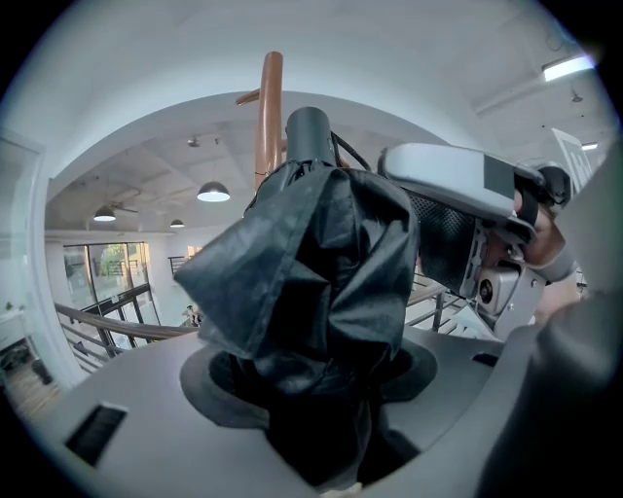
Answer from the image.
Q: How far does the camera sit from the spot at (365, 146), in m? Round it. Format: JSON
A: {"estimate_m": 2.90}
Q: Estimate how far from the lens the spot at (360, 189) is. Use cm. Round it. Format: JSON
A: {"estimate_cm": 6}
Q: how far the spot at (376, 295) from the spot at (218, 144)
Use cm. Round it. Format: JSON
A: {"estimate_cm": 354}
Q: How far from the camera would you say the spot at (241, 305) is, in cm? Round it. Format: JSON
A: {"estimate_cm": 5}
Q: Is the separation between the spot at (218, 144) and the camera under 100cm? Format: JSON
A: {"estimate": false}
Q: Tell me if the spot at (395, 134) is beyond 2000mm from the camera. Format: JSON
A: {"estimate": false}
